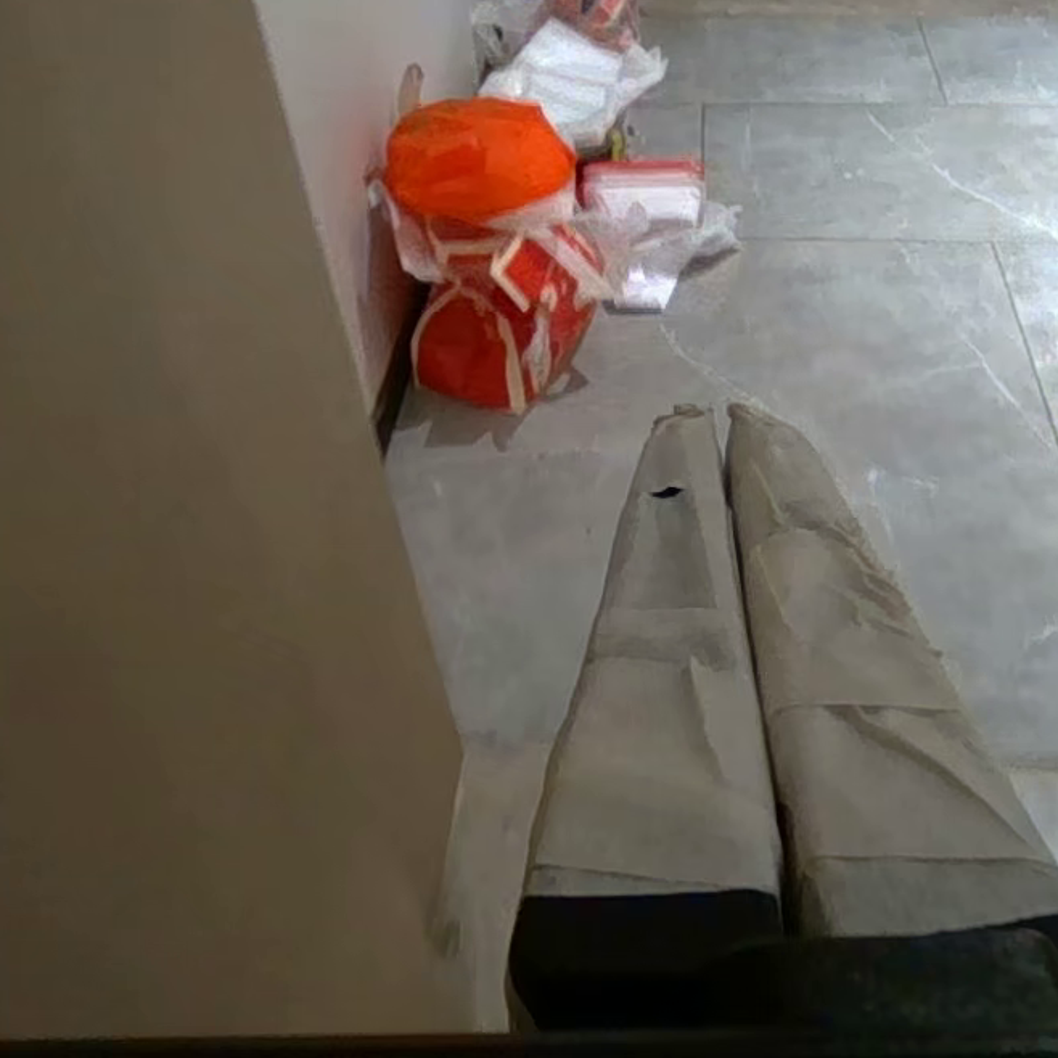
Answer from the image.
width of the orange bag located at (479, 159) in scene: 19.9 centimetres
